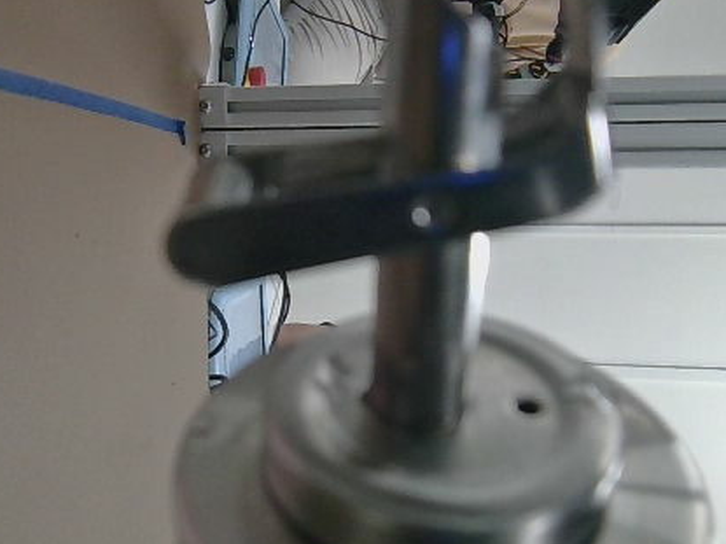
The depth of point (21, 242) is 38.6 cm.
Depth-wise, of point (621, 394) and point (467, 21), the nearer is point (467, 21).
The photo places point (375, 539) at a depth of 11.8 cm.
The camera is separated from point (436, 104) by 12.1 cm.
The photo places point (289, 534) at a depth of 12.6 cm.
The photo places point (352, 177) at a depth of 12.7 cm.
